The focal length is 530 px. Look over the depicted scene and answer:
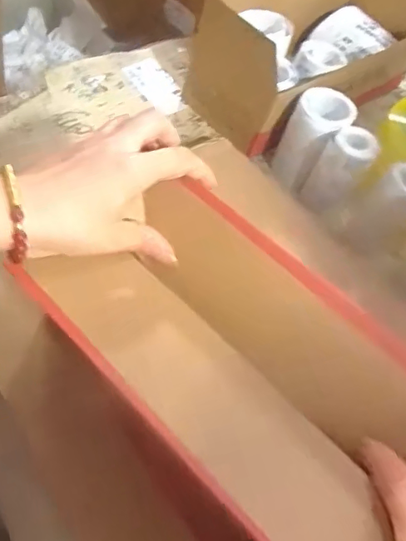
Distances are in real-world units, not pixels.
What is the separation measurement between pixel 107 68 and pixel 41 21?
1.881 feet

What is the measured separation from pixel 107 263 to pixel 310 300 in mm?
126

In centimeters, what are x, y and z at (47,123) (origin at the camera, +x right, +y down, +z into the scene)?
(-18.8, -17.8, 59.7)

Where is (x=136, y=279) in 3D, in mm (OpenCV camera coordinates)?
(-45, 4, 347)

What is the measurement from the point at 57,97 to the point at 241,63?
0.739ft

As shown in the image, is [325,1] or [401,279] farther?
[325,1]

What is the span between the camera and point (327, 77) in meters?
0.594

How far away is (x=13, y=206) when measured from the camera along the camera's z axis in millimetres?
286

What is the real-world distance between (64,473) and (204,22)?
472 mm

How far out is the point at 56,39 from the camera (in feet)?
3.546

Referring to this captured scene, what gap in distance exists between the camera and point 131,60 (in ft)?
2.266

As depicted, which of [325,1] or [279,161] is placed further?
[325,1]

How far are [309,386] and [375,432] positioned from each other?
1.52 inches

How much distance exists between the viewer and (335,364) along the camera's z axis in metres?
0.339

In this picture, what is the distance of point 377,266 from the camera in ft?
2.011

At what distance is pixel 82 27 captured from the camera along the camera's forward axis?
1116mm

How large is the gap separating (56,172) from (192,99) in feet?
1.269

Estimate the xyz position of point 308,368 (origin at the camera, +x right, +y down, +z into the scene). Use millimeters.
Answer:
(58, 53, 346)

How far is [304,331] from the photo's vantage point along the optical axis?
341mm

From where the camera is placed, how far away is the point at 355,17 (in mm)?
720
